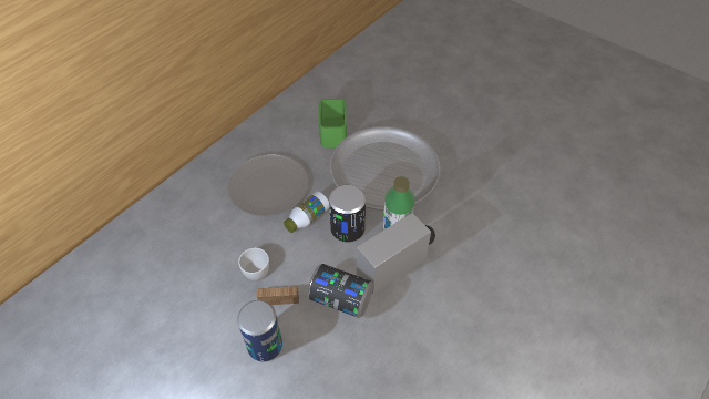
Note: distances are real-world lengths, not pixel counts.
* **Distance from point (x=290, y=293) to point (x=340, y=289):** 10.2 cm
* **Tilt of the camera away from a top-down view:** 38 degrees
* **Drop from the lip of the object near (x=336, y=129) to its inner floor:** 6.0 cm
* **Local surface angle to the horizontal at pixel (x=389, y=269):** 90 degrees
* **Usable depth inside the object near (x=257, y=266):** 3.6 cm
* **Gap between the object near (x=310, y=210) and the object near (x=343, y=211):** 2.2 cm
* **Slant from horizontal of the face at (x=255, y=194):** 0 degrees
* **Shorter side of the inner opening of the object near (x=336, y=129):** 5.6 cm
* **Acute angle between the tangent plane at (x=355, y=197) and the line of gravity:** 90 degrees
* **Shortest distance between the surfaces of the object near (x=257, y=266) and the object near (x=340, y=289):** 10.0 cm
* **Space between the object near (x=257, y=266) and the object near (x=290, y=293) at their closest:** 3.0 cm
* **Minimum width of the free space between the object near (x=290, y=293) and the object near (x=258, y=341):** 5.0 cm
